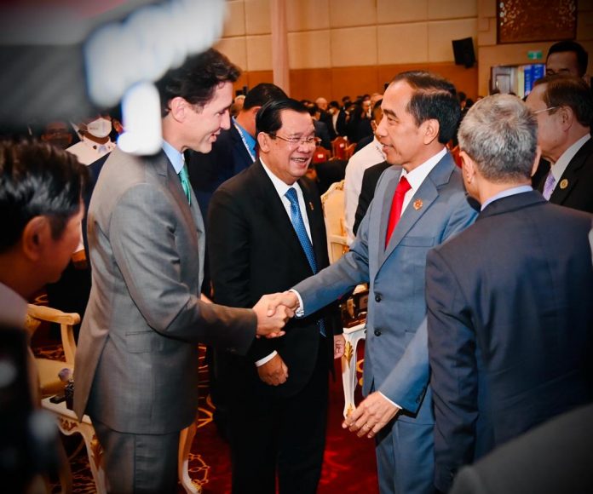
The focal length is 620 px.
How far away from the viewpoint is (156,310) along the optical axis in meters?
1.64

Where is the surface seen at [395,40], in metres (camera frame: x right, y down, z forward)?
(2.03, -4.23, 12.67)

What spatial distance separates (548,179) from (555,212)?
1.37 meters

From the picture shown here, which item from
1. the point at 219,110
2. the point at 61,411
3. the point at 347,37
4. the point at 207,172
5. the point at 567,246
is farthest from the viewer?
the point at 347,37

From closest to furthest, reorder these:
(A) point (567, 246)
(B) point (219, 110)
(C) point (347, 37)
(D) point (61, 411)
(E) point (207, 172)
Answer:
(A) point (567, 246)
(B) point (219, 110)
(D) point (61, 411)
(E) point (207, 172)
(C) point (347, 37)

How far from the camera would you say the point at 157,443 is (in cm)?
173

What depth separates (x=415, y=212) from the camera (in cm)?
199

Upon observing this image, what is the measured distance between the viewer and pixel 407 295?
78.5 inches

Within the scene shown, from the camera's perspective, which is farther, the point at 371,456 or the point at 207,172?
the point at 207,172

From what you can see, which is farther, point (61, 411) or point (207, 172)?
point (207, 172)

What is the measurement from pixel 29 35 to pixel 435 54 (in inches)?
303

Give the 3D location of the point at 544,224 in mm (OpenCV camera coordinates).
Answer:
(622, -57, 1558)

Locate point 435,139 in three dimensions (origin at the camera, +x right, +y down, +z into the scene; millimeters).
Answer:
(470, -364, 2092)

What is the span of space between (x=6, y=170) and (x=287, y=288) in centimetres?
130

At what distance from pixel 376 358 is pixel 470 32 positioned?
11136 millimetres

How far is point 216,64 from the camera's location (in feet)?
6.14

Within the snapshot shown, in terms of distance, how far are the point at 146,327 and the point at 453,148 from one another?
162 inches

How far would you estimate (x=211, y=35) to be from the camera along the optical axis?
14438 mm

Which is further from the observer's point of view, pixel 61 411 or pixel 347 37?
pixel 347 37

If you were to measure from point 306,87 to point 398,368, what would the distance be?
42.4ft

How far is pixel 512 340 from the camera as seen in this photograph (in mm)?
1536

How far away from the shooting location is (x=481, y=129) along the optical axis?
1.61 metres

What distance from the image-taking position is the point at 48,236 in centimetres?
122
